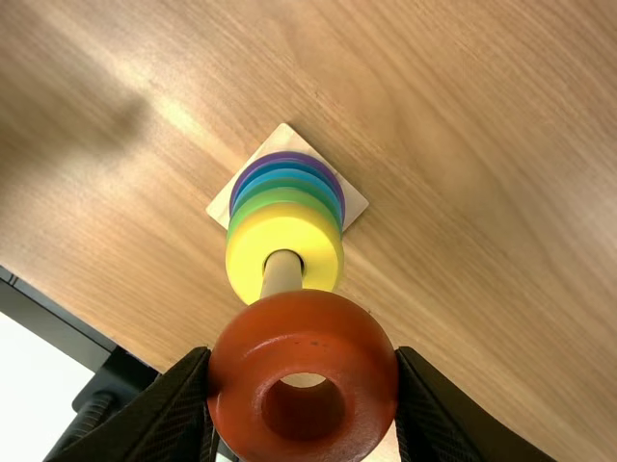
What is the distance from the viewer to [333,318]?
0.083m

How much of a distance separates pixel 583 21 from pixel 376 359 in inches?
12.05

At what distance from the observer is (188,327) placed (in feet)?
1.011

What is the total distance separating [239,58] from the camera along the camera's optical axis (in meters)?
0.256

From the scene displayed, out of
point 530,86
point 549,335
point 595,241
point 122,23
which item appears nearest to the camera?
point 122,23

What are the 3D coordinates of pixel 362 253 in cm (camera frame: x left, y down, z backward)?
(-4.8, 1.7, -29.8)

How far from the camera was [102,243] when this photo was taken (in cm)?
28.6

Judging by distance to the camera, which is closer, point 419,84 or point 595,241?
point 419,84

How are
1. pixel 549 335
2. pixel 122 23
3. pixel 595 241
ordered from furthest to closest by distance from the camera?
pixel 549 335 → pixel 595 241 → pixel 122 23

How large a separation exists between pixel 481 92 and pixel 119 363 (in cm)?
36.8

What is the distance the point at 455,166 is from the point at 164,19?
23.1cm

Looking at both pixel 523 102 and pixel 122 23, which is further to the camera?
pixel 523 102

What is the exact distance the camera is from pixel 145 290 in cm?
29.8

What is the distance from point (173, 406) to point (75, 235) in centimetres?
26.6

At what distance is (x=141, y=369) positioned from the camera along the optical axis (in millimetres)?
334

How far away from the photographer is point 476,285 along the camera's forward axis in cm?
30.9

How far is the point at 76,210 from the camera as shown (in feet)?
0.915

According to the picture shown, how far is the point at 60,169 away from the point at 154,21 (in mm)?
126

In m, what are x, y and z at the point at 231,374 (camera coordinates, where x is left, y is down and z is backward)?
(0.015, 0.031, -0.080)

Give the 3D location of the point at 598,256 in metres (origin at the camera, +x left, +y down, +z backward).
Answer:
(-0.245, 0.020, -0.306)

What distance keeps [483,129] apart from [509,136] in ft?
0.069

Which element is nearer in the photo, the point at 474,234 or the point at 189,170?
the point at 189,170

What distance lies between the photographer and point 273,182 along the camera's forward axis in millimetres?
189
